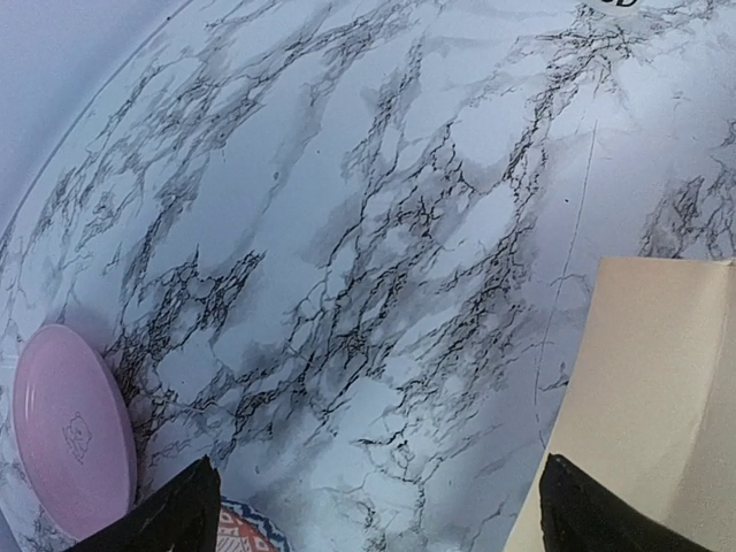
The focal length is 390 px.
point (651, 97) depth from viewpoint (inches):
8.2
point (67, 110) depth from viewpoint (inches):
13.4
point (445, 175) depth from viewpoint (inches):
9.1
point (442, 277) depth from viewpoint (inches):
8.8
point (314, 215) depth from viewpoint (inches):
9.7
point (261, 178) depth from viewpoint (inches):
10.2
